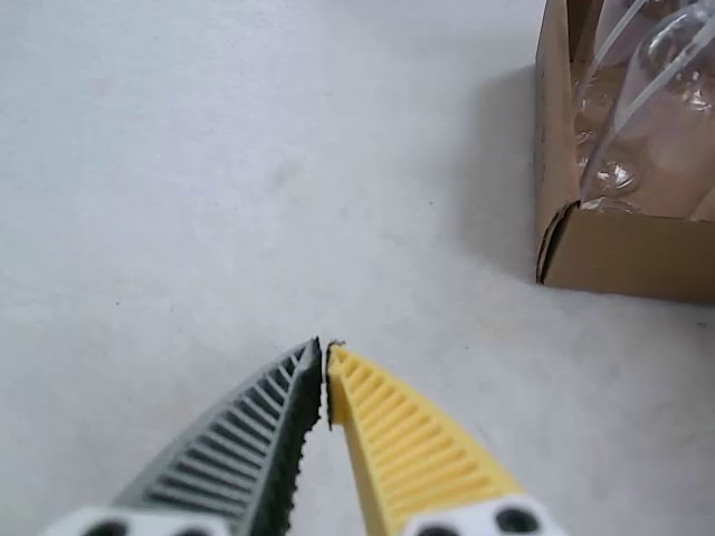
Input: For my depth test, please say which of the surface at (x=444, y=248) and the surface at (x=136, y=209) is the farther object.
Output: The surface at (x=136, y=209).
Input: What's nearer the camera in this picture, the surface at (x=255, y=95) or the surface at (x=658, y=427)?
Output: The surface at (x=658, y=427).
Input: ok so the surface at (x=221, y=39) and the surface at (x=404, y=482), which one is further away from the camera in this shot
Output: The surface at (x=221, y=39).
